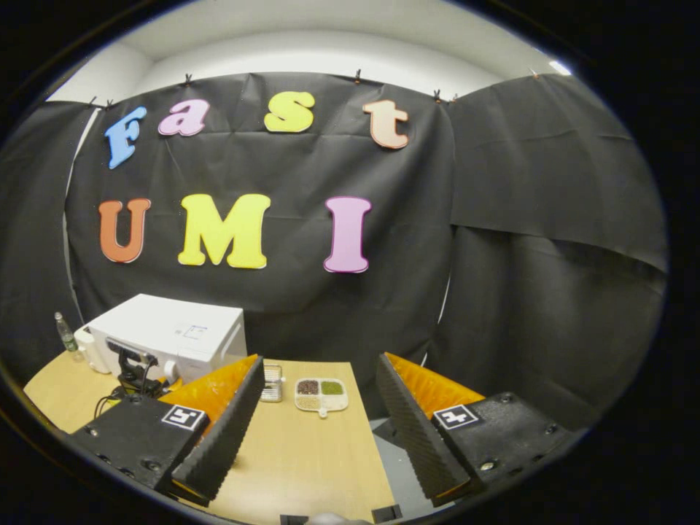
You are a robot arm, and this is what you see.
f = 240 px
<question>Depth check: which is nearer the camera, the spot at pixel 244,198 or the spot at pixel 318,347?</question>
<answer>The spot at pixel 244,198</answer>
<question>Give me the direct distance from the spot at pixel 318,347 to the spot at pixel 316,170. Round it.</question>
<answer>31in</answer>
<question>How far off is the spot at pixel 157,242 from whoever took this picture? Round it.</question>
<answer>27in</answer>
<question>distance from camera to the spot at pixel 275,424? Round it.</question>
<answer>18in</answer>
